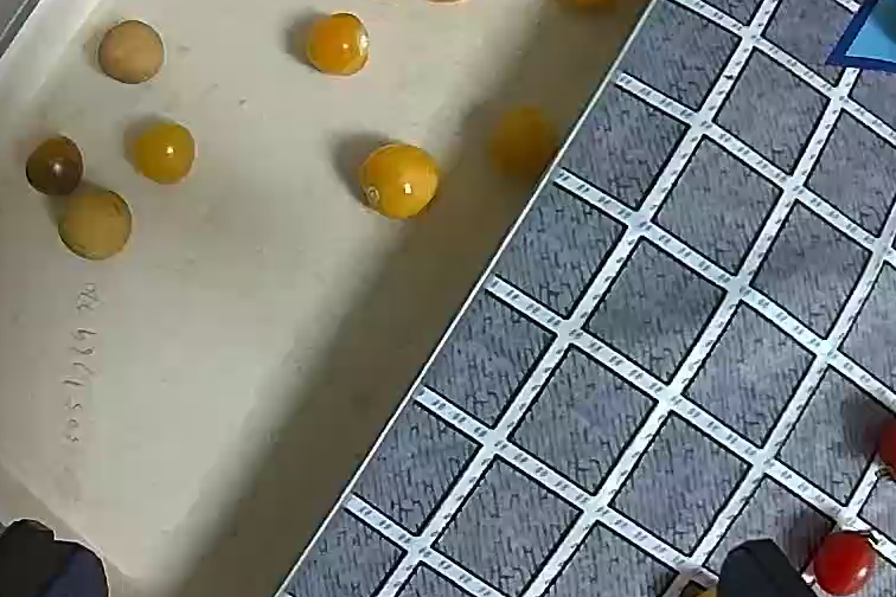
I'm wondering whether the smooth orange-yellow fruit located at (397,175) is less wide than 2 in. yes
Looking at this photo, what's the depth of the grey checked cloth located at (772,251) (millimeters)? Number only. 220
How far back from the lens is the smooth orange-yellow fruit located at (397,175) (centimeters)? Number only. 21.8
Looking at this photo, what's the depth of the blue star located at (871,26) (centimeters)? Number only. 21.8
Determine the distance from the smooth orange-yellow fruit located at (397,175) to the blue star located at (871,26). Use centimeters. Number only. 19.3
